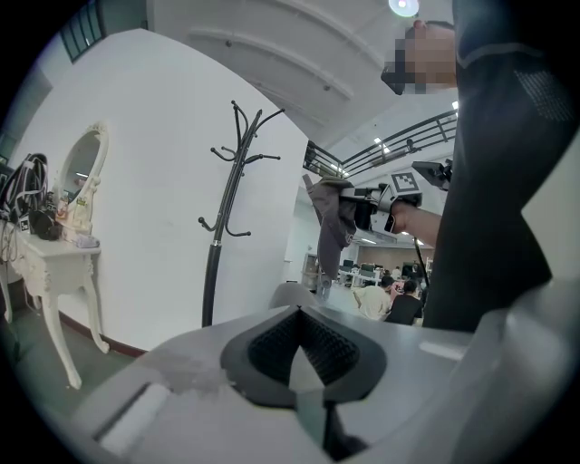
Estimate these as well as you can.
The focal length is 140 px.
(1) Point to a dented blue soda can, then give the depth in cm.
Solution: I can't find the dented blue soda can in this picture.
(2) Distance between the coat stand at <230, 196> and the spot at pixel <372, 242> please
Give it in cm. Tell me briefly.
Solution: Close to 670.4 cm.
